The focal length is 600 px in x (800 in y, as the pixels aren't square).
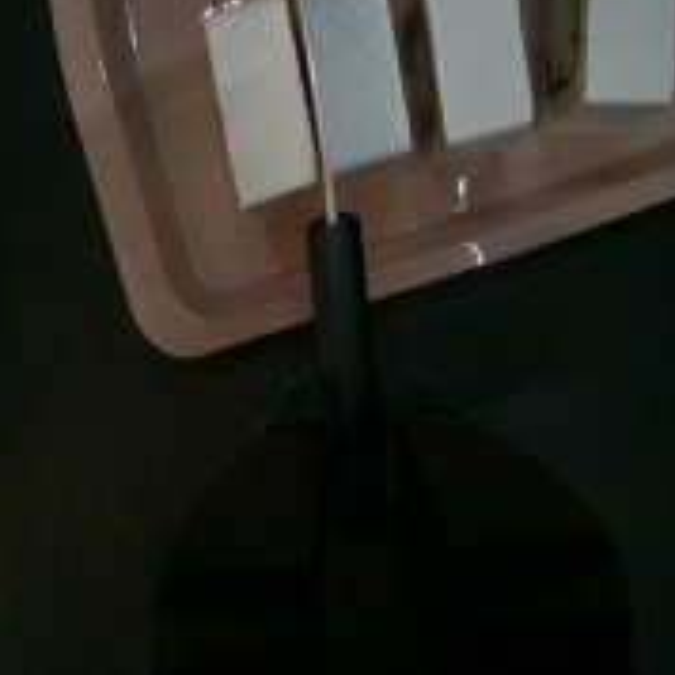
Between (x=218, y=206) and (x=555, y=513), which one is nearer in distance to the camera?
(x=555, y=513)

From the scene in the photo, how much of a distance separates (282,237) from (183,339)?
0.131 feet

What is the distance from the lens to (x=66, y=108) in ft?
0.639

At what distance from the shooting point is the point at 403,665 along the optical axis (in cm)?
19.7

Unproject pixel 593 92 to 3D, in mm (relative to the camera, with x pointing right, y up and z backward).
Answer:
(66, 47, -152)

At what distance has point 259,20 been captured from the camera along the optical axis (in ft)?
0.488

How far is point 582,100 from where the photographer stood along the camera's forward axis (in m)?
0.155

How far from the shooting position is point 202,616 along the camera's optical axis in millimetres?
72

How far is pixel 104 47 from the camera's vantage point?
0.182 m

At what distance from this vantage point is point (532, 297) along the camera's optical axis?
192 mm

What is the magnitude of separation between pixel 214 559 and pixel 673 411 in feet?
0.556

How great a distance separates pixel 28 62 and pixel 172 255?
7.1 cm

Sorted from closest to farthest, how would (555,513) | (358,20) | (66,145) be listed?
(555,513) → (358,20) → (66,145)

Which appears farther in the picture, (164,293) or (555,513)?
(164,293)

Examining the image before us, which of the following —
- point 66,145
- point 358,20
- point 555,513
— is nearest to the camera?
point 555,513

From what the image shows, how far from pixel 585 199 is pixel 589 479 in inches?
2.66

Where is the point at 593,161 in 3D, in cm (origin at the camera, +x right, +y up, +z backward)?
(8.1, 4.2, -18.8)

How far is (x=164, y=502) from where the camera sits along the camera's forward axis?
0.660ft

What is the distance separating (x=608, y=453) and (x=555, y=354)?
30 millimetres

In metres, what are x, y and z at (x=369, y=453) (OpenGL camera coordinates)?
(0.006, -0.017, -0.119)

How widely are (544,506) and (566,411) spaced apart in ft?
0.392

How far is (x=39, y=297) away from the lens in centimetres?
19.9
